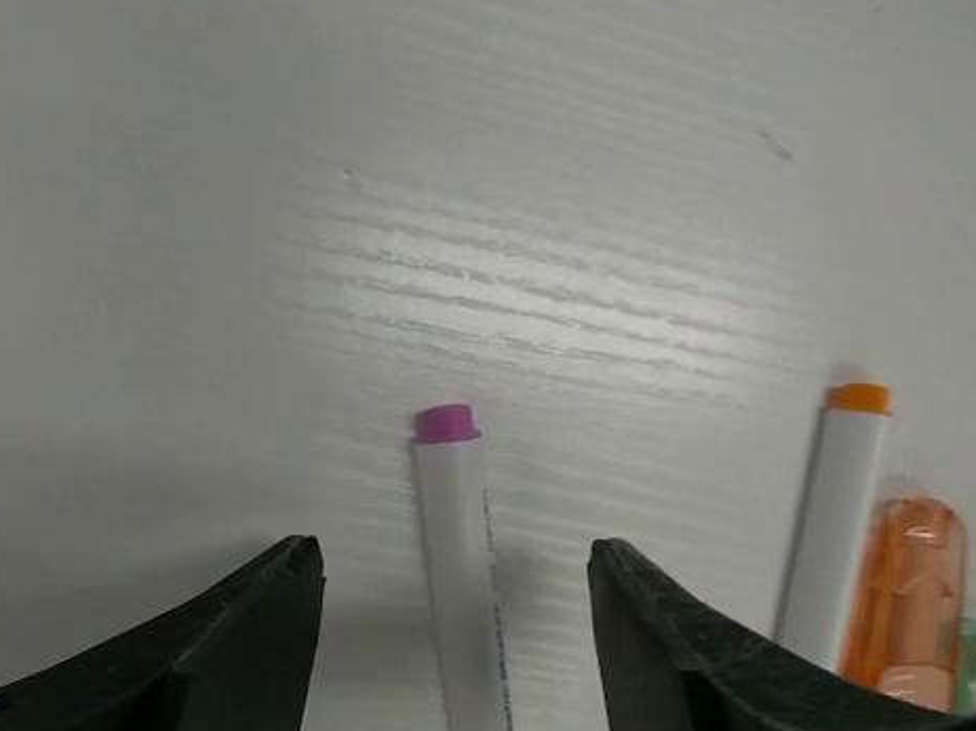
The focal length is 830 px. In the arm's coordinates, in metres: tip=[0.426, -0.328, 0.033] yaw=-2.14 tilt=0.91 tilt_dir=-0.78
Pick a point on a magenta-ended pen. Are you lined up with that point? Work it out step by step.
Magenta-ended pen: at (447, 449)
Spot straight below the gripper: (436, 544)
Error right in the image ~ 0.002 m
Error up in the image ~ 0.018 m
Image right, in the arm's axes = (cos(yaw), sin(yaw)) = (cos(-2.14), sin(-2.14)) = (-0.539, -0.842)
Image up, in the arm's axes = (-sin(yaw), cos(yaw)) = (0.842, -0.539)
Move = error right * image right + error up * image up = 0.002 * (-0.539, -0.842) + 0.018 * (0.842, -0.539) = (0.014, -0.011) m
New position = tip + move = (0.426, -0.328) + (0.014, -0.011) = (0.440, -0.339) m
Distance to move = sqrt(0.014**2 + (-0.011)**2) = 0.018 m
Lined up (within 0.02 m)? 0.018 < 0.02, so yes
